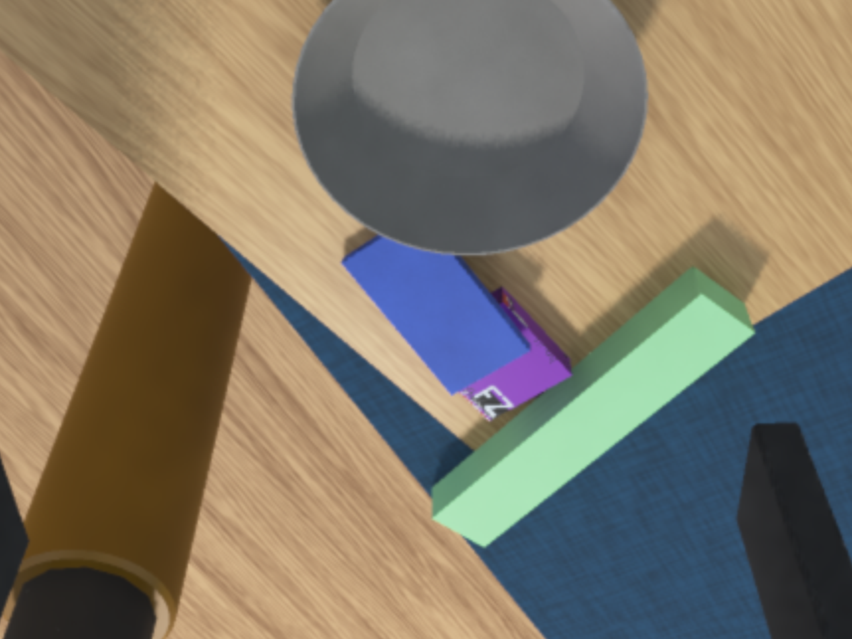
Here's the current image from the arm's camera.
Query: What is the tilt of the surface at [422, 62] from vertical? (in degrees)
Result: approximately 90°
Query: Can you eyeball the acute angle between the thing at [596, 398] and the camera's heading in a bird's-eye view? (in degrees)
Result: approximately 38°
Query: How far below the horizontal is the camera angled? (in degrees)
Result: approximately 50°
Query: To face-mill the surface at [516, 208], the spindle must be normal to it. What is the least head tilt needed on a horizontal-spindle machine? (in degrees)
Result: approximately 39°
